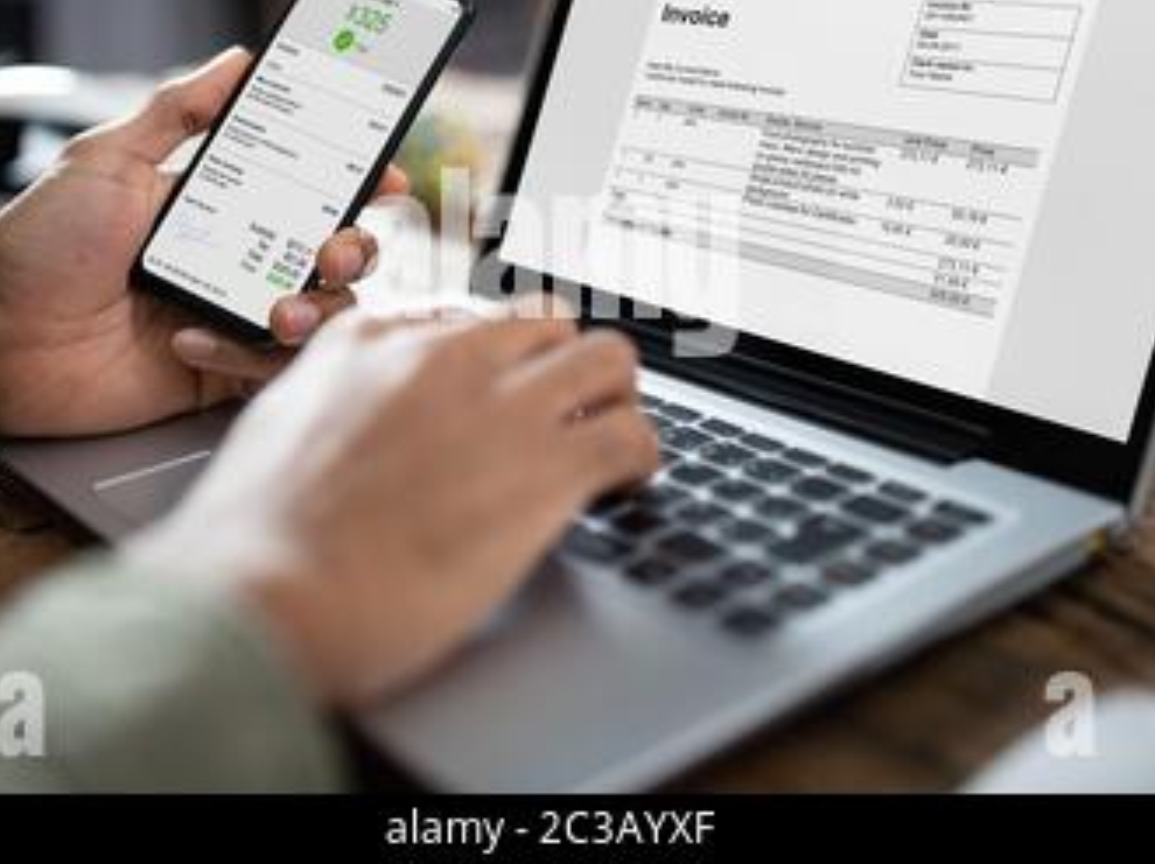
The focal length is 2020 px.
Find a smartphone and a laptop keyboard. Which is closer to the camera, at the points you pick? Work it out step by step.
Smartphone: at (302, 141), depth ≈ 76.0 cm
Laptop keyboard: at (761, 526), depth ≈ 59.3 cm
Compare the depths: 59.3 < 76.0
Answer: laptop keyboard
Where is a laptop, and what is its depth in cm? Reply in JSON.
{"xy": [845, 250], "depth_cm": 67.7}
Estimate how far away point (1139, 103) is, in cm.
61.4
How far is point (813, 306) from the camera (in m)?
0.684
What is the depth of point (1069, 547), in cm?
58.8
